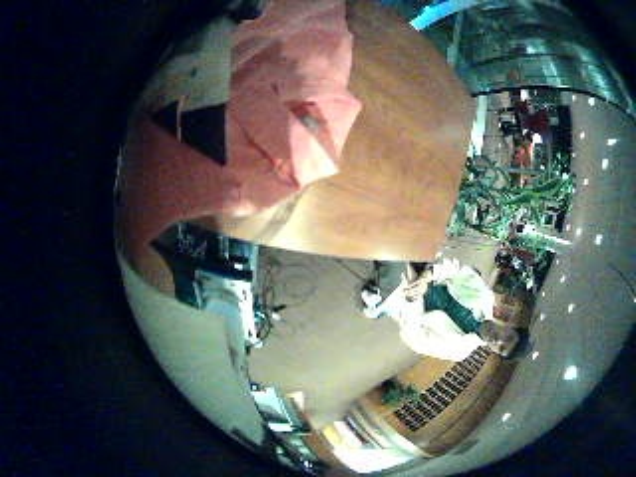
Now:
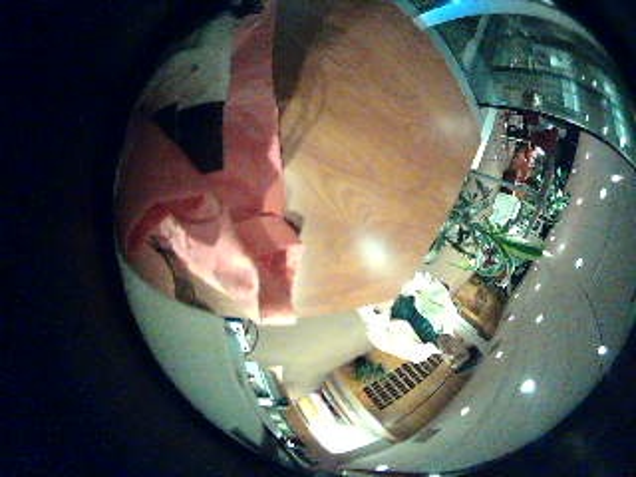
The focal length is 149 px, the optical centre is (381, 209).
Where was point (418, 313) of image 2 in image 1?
[453, 299]
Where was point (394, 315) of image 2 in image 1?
[427, 306]
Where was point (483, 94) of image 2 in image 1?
[470, 85]
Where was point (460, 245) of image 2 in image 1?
[481, 227]
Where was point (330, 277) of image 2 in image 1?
[370, 190]
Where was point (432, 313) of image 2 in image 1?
[468, 298]
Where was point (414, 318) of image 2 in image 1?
[450, 307]
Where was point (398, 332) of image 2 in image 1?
[435, 326]
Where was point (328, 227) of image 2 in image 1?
[371, 129]
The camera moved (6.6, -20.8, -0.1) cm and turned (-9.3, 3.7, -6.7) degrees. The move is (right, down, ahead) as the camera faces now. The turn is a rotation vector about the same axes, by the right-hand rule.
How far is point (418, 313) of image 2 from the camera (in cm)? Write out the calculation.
Same point in image 1: (453, 299)
Lens distortion: too large to triangulate
Estimated depth ~ 76.6 cm
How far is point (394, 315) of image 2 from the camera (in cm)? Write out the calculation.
Same point in image 1: (427, 306)
Lens distortion: too large to triangulate
Estimated depth ~ 76.6 cm
